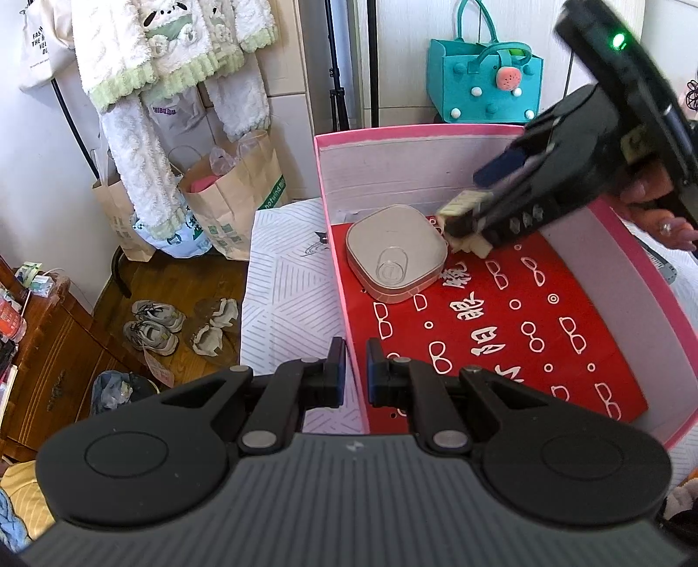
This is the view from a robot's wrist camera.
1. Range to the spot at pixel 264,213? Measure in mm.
356 mm
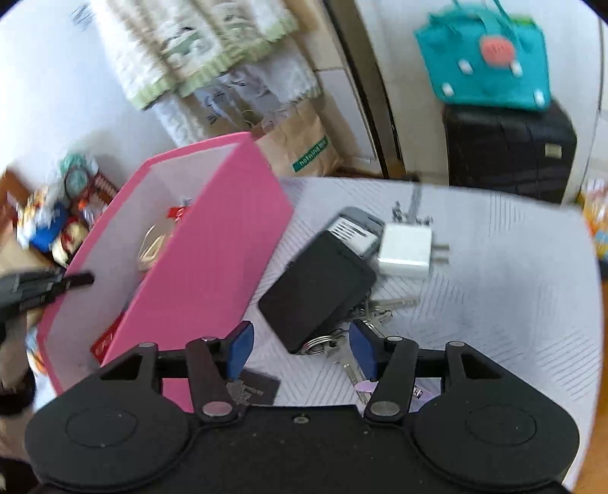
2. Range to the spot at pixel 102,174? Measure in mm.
976 mm
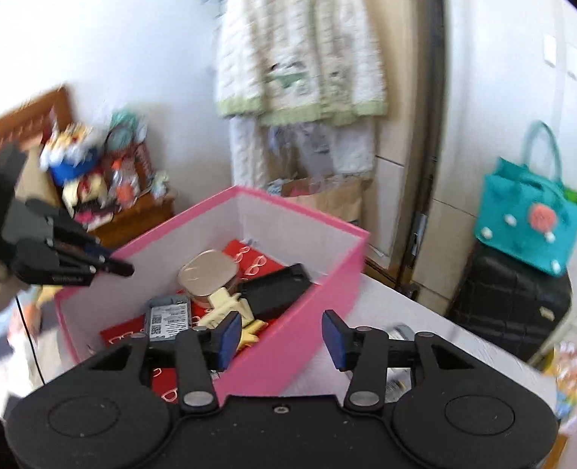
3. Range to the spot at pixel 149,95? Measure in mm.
1062 mm
